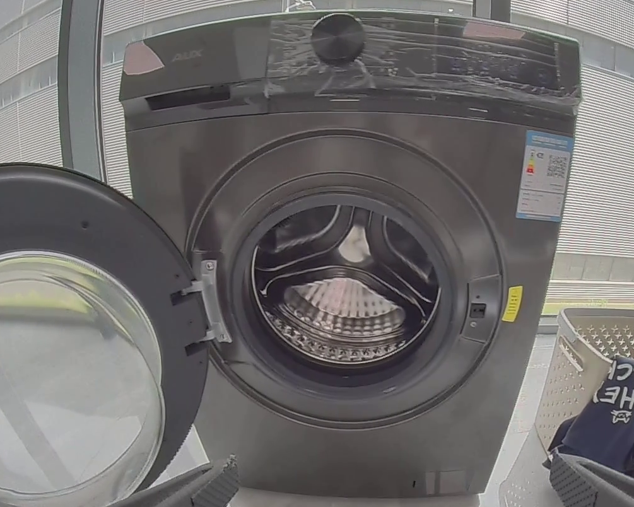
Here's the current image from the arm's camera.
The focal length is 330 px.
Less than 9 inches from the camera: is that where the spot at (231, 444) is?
no

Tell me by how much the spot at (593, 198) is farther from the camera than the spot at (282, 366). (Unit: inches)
20.7

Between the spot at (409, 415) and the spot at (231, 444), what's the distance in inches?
13.8

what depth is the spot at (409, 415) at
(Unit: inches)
19.0

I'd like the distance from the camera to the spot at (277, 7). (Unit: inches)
39.8

